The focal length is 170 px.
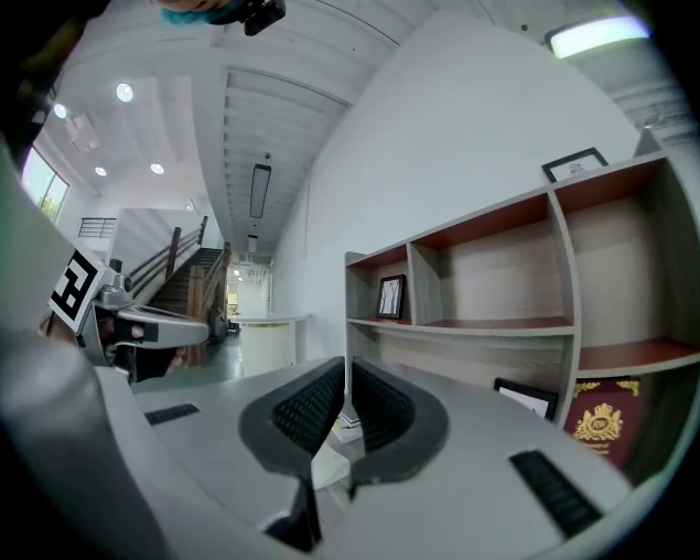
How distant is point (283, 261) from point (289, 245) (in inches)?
16.82

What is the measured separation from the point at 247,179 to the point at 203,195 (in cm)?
352.4

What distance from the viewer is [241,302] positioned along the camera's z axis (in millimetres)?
4020

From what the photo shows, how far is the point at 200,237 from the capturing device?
4666mm

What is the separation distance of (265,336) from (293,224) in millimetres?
1923

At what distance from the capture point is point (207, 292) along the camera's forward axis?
2.343 metres

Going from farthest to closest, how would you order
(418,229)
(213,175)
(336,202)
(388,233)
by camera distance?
(213,175) → (336,202) → (388,233) → (418,229)

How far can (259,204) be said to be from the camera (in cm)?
213.7

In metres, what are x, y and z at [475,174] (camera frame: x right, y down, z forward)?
(0.344, -0.288, 0.344)

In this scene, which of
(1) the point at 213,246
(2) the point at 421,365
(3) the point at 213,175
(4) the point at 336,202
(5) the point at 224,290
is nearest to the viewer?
(2) the point at 421,365

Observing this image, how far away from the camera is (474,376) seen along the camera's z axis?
1.071ft

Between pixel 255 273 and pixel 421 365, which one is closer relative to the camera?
pixel 421 365

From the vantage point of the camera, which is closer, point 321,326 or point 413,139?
point 413,139

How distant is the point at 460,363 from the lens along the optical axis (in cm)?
36.5

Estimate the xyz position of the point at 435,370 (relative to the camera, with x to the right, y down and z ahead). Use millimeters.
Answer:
(252, 268, 422)

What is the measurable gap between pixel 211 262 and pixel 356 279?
5724 mm

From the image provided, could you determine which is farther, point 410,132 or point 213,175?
point 213,175

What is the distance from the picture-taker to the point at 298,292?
5.816ft

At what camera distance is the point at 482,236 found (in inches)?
13.12

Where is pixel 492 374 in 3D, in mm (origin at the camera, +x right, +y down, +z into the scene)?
(336, 224, 291)

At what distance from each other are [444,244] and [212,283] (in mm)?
3678

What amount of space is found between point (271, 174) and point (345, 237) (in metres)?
1.951

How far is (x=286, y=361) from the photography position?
0.855 m
